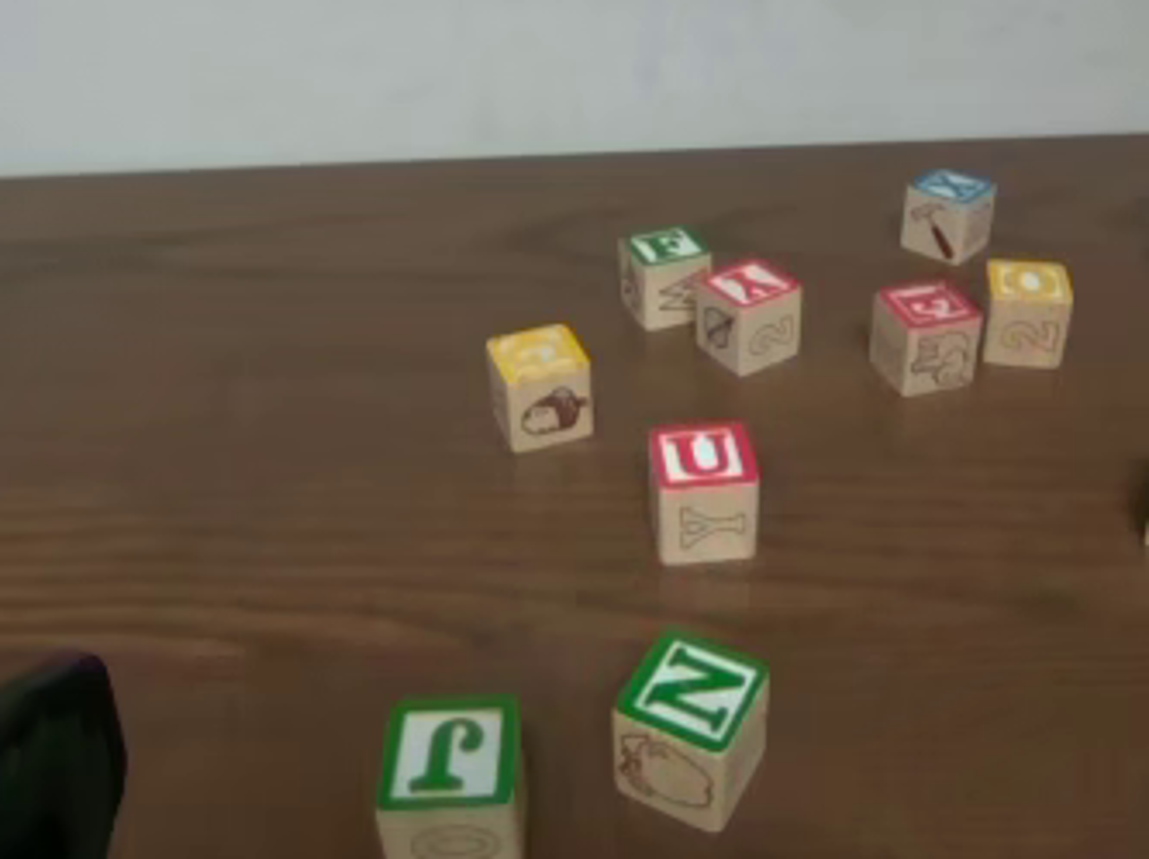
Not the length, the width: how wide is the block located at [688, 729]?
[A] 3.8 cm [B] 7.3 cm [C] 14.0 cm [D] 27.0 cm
[A] 3.8 cm
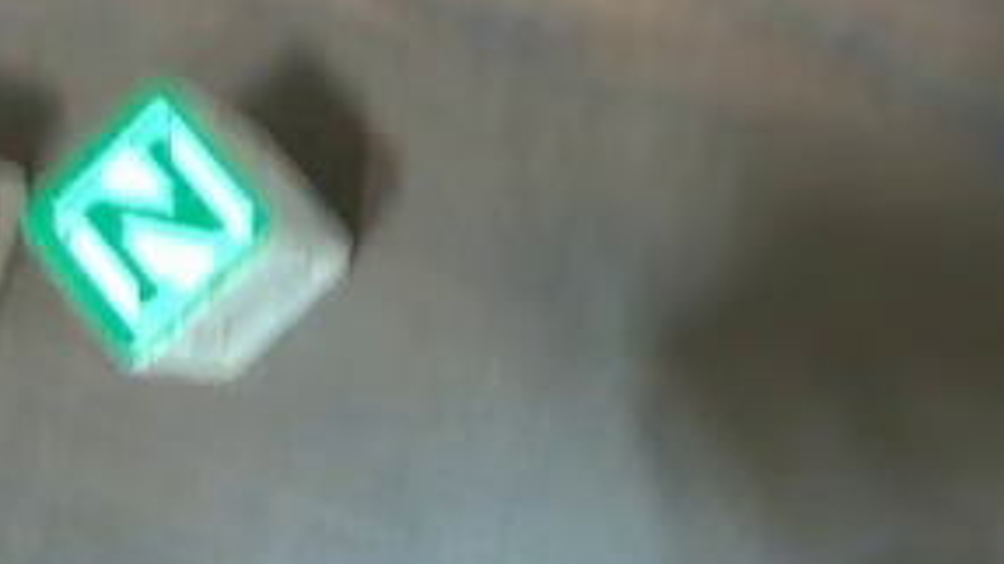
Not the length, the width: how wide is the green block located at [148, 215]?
3.0 cm
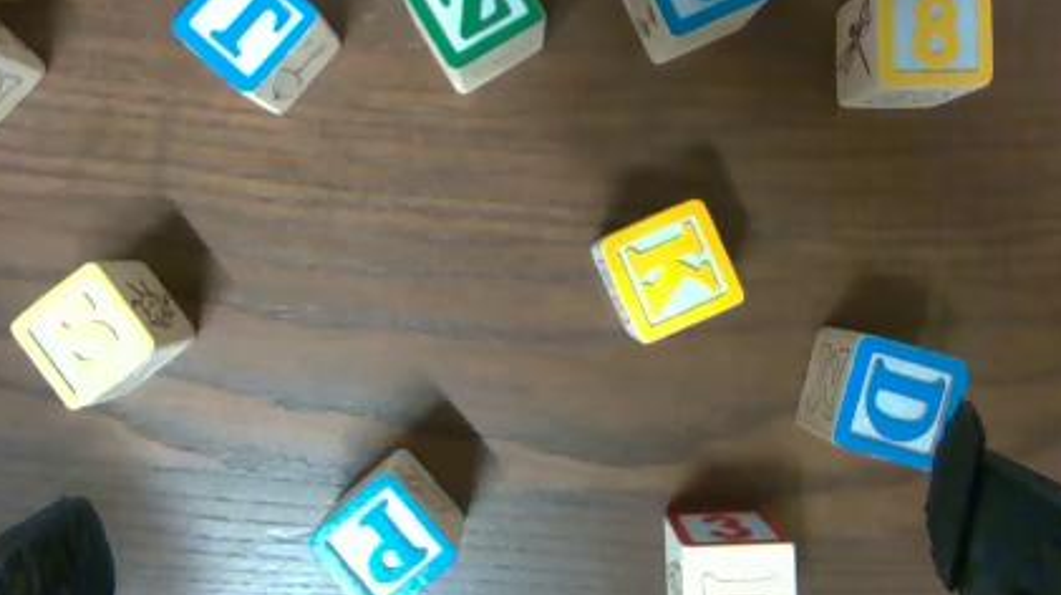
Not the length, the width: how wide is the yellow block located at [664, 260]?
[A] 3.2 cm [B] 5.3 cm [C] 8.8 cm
[A] 3.2 cm
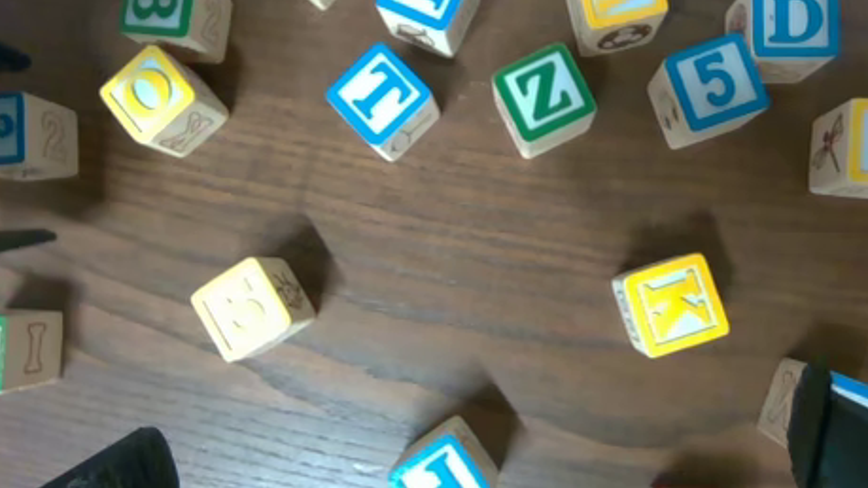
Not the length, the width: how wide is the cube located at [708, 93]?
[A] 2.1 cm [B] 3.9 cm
[B] 3.9 cm
